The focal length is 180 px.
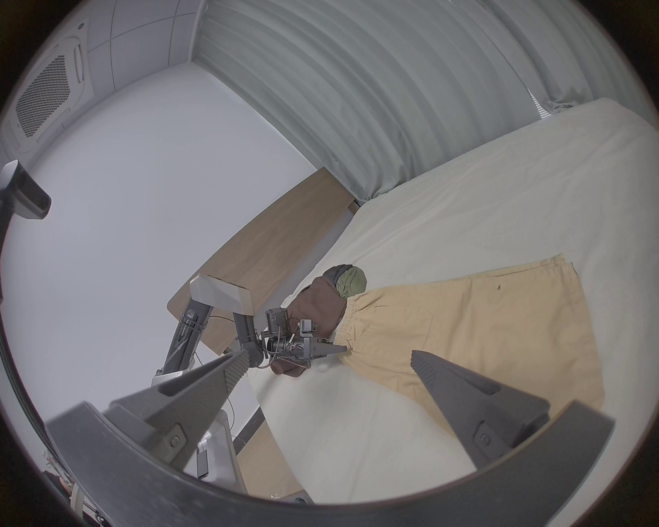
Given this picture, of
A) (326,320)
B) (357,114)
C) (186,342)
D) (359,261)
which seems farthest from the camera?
(357,114)

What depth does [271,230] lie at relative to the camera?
1088 mm

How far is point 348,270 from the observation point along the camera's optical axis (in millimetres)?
666

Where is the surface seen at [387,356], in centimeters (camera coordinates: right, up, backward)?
(10.2, -16.0, -27.9)

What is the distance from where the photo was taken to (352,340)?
37.0cm

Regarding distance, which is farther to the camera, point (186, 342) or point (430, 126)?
point (430, 126)

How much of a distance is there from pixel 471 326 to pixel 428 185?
2.670ft

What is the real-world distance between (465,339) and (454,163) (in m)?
0.961

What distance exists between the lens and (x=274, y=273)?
1041 millimetres

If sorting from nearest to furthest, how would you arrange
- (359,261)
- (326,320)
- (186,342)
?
(186,342) < (326,320) < (359,261)

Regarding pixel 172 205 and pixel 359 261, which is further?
pixel 172 205

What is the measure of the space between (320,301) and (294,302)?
0.403 feet

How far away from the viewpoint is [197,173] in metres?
0.948

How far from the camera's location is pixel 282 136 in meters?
1.333

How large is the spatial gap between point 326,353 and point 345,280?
0.302 meters

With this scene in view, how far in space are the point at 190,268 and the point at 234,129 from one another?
1.140m

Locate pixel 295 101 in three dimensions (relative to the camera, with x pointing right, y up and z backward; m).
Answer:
(-0.250, 1.235, -1.043)

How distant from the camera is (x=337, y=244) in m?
1.118

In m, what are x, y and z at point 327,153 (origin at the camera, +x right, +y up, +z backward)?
(-0.009, 0.907, -1.316)

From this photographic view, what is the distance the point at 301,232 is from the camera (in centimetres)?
118.9

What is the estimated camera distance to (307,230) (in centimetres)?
121.1

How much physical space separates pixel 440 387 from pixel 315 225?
1.245 meters

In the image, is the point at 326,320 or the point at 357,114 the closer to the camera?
the point at 326,320
